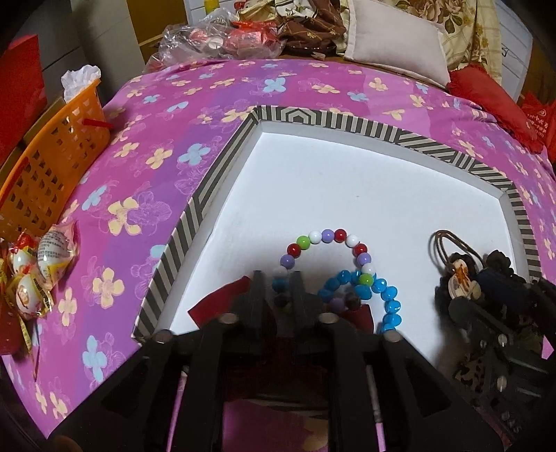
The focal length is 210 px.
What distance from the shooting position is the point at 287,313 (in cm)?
12.6

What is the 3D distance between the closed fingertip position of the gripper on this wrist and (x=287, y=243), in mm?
34

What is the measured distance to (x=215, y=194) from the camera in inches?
6.22

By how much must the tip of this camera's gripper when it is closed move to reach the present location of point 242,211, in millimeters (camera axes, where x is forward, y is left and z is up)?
(38, 26, 48)

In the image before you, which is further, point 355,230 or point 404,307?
point 355,230

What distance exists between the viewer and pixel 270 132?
217mm

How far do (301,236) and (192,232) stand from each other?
75 mm

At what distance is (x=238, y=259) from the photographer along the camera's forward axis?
14.9cm

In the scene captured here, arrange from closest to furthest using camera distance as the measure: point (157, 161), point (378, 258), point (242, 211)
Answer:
point (378, 258) < point (242, 211) < point (157, 161)

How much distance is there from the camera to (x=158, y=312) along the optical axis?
0.365 ft

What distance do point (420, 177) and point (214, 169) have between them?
0.641 ft

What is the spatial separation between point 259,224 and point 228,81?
342 mm

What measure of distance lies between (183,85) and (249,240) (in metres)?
0.41

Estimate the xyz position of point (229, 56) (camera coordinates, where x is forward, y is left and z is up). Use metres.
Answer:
(0.469, 0.134, 0.503)

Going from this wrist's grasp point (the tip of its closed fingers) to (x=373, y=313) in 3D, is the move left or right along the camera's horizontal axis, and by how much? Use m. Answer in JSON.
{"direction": "right", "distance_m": 0.065}

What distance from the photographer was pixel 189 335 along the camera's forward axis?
0.07m

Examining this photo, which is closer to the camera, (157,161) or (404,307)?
(404,307)

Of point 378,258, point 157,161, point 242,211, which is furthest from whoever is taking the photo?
point 157,161

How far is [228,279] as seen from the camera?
0.14m

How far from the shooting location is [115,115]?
11.96 inches

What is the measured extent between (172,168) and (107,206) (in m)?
0.09

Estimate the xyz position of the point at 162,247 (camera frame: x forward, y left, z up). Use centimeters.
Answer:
(16.1, 9.4, -1.6)

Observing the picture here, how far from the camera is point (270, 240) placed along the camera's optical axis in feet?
0.51

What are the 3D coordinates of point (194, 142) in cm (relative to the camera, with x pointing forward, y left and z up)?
(23.2, 9.8, 10.3)

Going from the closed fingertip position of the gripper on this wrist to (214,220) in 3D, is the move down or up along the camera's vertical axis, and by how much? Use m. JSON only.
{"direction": "up", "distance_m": 0.041}
